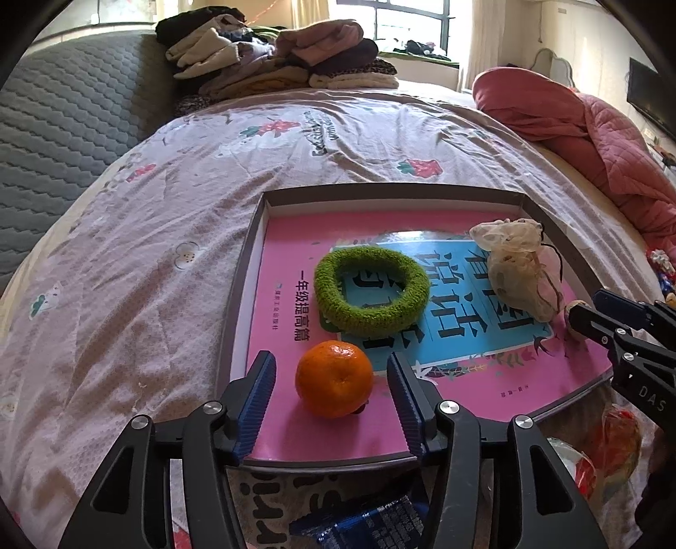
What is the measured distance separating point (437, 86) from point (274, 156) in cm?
138.8

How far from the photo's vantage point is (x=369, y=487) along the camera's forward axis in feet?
0.342

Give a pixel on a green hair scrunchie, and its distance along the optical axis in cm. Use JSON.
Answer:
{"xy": [372, 291], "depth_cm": 18.5}

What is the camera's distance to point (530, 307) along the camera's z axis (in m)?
0.154

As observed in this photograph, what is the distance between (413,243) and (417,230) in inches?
0.76

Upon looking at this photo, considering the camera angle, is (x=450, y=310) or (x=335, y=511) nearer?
(x=335, y=511)

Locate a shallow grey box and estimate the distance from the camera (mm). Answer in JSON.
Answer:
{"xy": [380, 191], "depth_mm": 240}

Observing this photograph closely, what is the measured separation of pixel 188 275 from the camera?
19.5 cm

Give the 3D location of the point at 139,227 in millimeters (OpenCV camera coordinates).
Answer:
(-238, -76, 247)

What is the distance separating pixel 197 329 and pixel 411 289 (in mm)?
147

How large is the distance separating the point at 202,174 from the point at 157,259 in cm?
17.7

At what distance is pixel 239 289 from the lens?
6.37 inches

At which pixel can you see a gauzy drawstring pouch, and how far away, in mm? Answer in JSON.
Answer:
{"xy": [518, 266], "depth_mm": 154}

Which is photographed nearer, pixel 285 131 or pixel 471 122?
pixel 285 131

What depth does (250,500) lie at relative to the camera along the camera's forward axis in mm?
98

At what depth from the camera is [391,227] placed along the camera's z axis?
23.1 centimetres

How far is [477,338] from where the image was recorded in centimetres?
15.4

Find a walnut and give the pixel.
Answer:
(572, 329)

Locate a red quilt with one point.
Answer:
(591,139)

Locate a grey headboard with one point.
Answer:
[63, 118]

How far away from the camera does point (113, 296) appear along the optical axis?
0.593 feet

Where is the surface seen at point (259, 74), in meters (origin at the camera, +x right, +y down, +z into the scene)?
(-0.314, -0.910, 0.791)

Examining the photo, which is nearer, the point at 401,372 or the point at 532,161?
the point at 401,372
